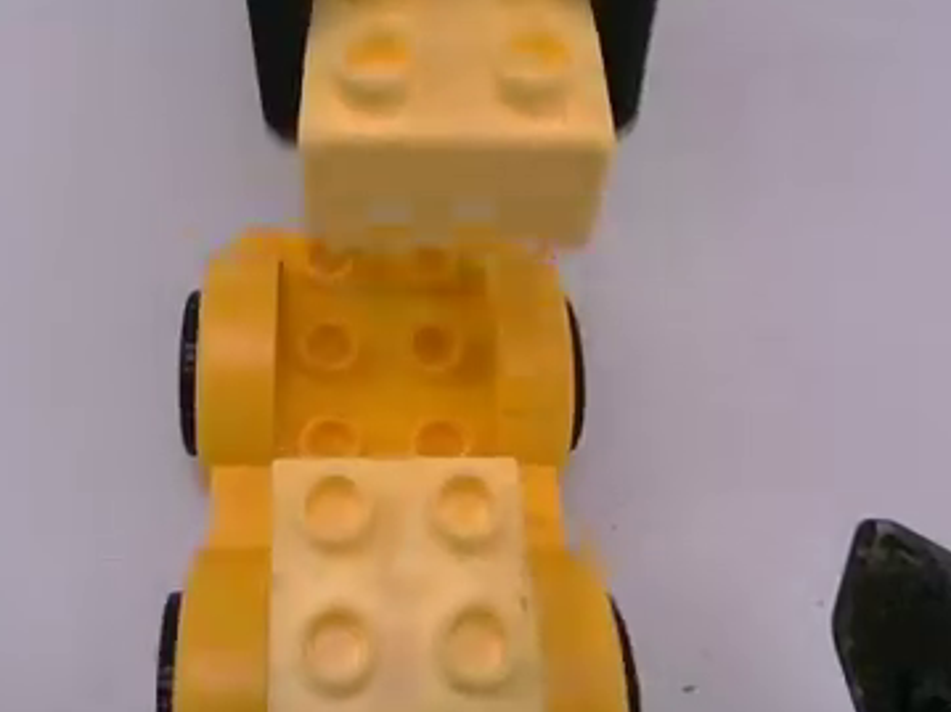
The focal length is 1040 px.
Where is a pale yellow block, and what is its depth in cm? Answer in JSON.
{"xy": [406, 670], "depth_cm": 11.9}
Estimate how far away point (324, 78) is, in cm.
10.9
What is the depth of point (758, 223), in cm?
20.3
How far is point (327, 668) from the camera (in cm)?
11.8
